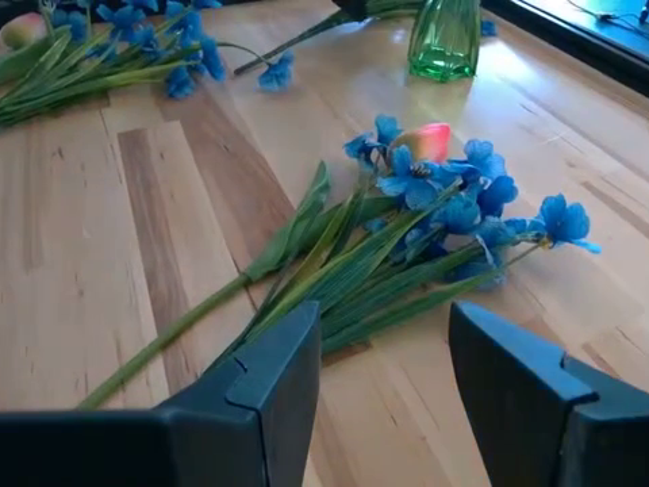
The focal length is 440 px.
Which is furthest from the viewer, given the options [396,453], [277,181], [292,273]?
[277,181]

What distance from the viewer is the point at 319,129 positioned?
322 mm

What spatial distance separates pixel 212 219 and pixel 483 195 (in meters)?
0.150

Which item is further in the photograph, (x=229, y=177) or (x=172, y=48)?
(x=172, y=48)

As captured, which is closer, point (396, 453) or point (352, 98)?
point (396, 453)

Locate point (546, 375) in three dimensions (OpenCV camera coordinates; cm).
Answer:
(3.4, 2.0, 6.5)

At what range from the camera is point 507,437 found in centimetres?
7.5

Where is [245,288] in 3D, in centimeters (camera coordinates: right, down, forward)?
(-3.9, 2.3, 22.4)

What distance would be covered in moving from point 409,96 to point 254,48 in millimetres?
163

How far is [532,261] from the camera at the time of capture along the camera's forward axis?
0.232m

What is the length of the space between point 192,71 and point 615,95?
0.357 m

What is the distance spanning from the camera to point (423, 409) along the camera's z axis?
18.0 cm

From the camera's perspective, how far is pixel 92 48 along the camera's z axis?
36.4 cm

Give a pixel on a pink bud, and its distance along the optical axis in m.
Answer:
(421, 138), 0.257 m

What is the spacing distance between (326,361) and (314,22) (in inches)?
15.30

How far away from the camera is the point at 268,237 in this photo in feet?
0.815

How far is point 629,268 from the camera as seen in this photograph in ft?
0.749

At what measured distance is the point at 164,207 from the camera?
0.266m
